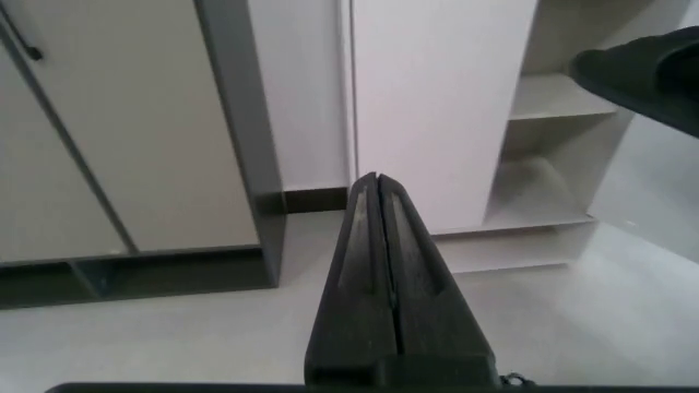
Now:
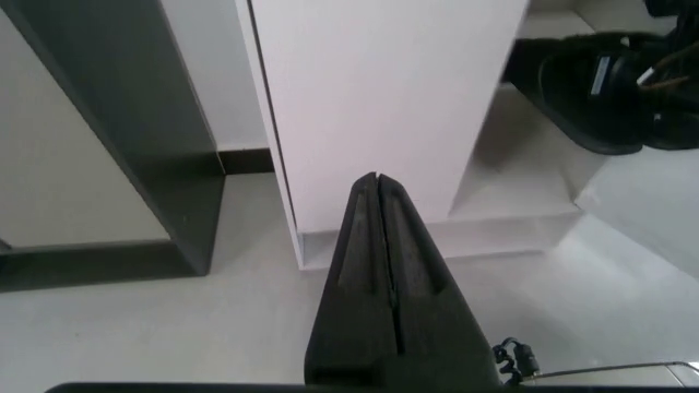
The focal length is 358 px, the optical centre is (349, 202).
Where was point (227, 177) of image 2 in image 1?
[288, 215]
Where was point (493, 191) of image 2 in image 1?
[517, 208]
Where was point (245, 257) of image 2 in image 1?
[308, 274]
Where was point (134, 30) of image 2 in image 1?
[250, 90]
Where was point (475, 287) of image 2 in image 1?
[511, 295]
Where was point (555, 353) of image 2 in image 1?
[591, 346]
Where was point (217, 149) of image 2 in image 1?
[283, 189]
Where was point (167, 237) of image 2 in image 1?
[257, 243]
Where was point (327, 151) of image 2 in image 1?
[390, 164]
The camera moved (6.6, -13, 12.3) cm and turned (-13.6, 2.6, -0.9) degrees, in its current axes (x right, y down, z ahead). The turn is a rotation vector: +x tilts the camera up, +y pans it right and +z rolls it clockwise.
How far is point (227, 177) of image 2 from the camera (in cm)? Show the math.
Match in image 1: (288, 215)
Lens distortion: small
With the camera's turn undone = (288, 215) rotated by (13.6, -2.6, 0.9) degrees = (270, 128)
Shift in y = 128 - 177 = -49 px
Pixels from centre = 128 - 202 = -74 px
Depth = (focal length * move down - pixels from centre * move ahead) / shift = (358 * (-13) - (-74) * 12.3) / (-49) = (-4654 - (-910.2)) / (-49) = -3743.8 / (-49) = 76.4 cm
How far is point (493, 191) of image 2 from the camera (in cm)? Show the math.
Match in image 1: (517, 208)
Lens distortion: small
With the camera's turn undone = (517, 208) rotated by (13.6, -2.6, 0.9) degrees = (502, 125)
Shift in y = 125 - 191 = -66 px
Pixels from centre = 125 - 202 = -77 px
Depth = (focal length * move down - pixels from centre * move ahead) / shift = (358 * (-13) - (-77) * 12.3) / (-66) = (-4654 - (-947.1)) / (-66) = -3706.9 / (-66) = 56.2 cm
